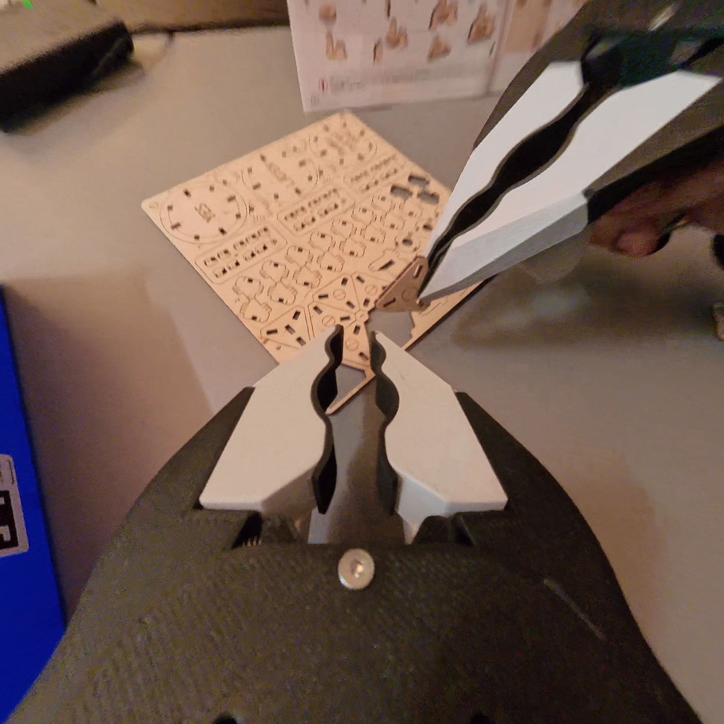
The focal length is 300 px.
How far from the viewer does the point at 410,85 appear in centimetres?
26.5

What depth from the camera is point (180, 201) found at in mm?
205

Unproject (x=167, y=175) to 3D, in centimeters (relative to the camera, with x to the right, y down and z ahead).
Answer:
(-13.6, -13.0, 21.3)

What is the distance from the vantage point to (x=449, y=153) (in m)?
0.253

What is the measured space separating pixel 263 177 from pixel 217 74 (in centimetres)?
13.0

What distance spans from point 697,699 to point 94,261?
0.372 meters

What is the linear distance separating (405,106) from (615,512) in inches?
13.34

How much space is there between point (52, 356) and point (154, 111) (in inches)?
8.13

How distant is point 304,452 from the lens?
75 millimetres

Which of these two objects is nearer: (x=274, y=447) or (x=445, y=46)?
(x=274, y=447)

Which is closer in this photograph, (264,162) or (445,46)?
(264,162)

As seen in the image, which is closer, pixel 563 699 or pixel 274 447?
pixel 563 699

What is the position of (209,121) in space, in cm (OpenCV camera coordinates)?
(-12.0, -18.8, 23.8)

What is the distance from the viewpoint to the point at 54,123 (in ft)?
0.723

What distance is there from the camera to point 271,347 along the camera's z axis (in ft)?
0.564

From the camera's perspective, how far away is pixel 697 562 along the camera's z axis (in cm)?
15.2

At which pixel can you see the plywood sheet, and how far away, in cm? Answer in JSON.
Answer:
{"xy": [274, 235], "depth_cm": 20.2}

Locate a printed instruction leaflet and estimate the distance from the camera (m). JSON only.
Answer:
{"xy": [391, 51], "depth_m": 0.246}

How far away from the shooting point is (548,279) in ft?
0.475

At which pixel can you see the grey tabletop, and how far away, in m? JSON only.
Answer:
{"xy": [548, 431], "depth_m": 0.171}
